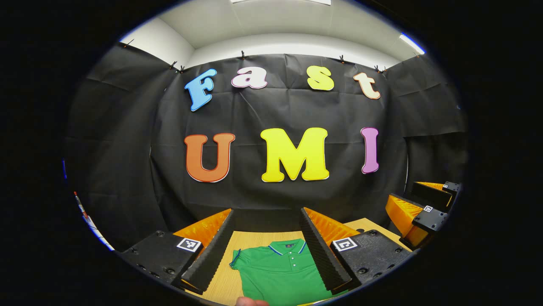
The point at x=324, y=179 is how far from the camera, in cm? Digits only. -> 63
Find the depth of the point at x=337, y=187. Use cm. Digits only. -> 63
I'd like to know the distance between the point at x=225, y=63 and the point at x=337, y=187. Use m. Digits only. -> 1.11
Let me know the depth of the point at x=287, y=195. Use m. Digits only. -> 0.63
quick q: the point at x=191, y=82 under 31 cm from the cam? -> No.
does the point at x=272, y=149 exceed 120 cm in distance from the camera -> No.
